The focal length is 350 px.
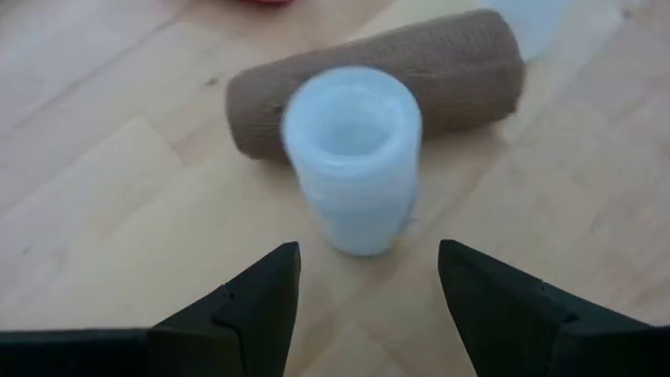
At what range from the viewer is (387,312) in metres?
0.123

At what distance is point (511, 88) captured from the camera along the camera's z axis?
0.126 m

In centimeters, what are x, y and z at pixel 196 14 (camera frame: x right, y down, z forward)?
(-8.1, -10.2, 20.2)

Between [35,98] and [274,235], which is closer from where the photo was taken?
[274,235]

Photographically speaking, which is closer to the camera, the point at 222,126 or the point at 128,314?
the point at 128,314

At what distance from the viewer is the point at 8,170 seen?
0.540 ft

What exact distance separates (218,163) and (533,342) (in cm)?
13.5

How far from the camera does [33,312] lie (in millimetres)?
134

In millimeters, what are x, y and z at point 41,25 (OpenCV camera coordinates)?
(-178, -99, 210)

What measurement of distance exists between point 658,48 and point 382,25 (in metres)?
0.132

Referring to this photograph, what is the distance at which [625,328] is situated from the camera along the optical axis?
5.4 cm

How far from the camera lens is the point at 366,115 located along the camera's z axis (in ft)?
0.287

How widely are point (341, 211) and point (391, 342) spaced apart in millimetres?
53

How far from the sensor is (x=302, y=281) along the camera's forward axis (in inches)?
5.13

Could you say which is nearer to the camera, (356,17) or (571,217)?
(571,217)

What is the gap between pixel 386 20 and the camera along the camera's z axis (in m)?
0.186

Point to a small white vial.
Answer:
(353, 156)

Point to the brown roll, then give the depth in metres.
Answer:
[423, 75], 0.124 metres

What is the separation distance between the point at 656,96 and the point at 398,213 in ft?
0.448
